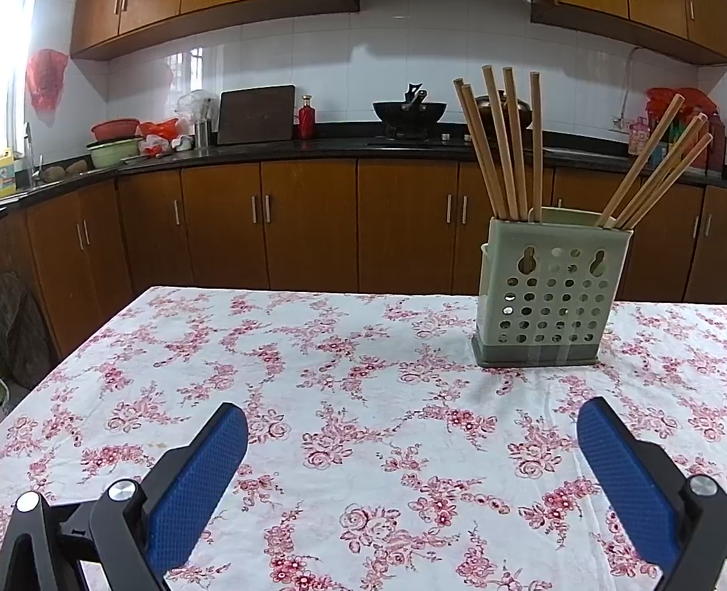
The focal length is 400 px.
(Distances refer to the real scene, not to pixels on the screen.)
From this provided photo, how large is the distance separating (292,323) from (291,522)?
0.253 metres

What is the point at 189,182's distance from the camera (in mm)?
1489

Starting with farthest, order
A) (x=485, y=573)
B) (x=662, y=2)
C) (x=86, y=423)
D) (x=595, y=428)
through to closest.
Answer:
(x=662, y=2) → (x=86, y=423) → (x=485, y=573) → (x=595, y=428)

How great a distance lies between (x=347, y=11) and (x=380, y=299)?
5.941 ft

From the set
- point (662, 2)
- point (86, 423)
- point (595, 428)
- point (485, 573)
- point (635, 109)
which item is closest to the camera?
point (595, 428)

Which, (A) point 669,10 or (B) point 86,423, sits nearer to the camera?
(B) point 86,423

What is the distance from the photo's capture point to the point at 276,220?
59.86 inches

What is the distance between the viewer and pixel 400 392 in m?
0.329

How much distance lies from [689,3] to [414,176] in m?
1.740

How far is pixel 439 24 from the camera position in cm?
161.2

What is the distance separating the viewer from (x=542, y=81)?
1.653m

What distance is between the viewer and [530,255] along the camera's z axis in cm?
30.7

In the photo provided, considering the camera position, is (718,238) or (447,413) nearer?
(447,413)

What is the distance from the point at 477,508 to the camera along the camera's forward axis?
0.214m

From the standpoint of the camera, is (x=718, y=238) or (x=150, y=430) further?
(x=718, y=238)

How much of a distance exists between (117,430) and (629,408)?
1.417 feet

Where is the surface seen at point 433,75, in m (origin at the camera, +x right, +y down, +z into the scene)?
(0.317, -1.082, 1.723)

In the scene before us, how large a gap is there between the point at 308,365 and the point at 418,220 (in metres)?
1.182

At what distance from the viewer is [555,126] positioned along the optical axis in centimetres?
173.7

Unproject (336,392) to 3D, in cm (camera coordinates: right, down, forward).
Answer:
(-2.4, 8.2, 33.1)

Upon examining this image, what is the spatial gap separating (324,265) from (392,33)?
3.957 ft

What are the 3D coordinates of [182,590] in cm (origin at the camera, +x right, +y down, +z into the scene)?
(-10.6, 16.0, 15.7)

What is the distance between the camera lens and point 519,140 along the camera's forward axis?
24.7cm
